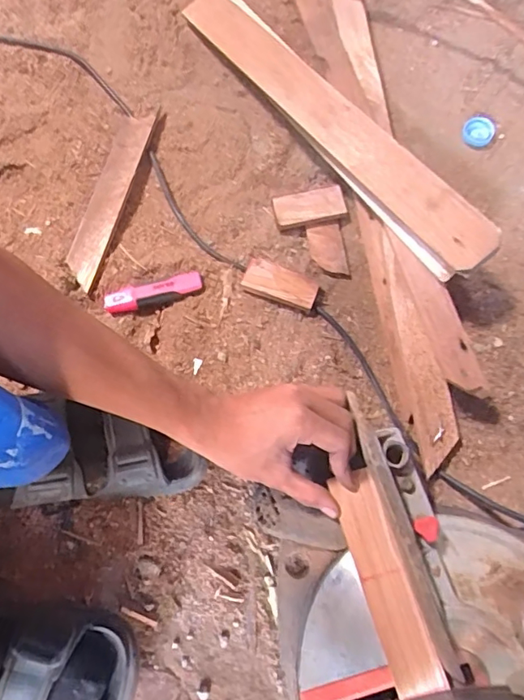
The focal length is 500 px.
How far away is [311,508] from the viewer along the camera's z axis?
1.350 ft

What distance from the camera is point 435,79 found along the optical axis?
1.894ft

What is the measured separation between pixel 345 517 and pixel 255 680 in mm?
158

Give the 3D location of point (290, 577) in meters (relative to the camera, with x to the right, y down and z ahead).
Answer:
(0.024, 0.191, 0.419)

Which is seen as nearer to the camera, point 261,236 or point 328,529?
point 328,529

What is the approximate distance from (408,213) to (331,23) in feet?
1.009

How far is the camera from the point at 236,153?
0.599m

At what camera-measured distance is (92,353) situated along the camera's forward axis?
1.163ft

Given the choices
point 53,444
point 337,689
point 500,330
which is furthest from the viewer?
point 500,330

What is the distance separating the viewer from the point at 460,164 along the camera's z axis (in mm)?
543

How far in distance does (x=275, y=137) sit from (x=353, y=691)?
56.2 centimetres

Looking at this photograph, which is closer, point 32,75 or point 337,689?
point 337,689

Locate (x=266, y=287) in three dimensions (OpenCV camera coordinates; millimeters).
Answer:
(5, -65, 518)

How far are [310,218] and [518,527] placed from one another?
1.178 feet

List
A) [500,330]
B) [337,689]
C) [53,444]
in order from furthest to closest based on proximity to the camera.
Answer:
[500,330], [337,689], [53,444]

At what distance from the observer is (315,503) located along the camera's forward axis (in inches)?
15.63

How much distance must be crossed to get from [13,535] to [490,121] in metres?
0.643

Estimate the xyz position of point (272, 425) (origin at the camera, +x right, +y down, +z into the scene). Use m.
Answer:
(0.008, 0.055, 0.367)

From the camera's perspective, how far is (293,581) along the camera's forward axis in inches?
16.37

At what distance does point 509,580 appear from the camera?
383 millimetres

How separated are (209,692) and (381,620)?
0.524ft

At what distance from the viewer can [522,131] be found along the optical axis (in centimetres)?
54.7
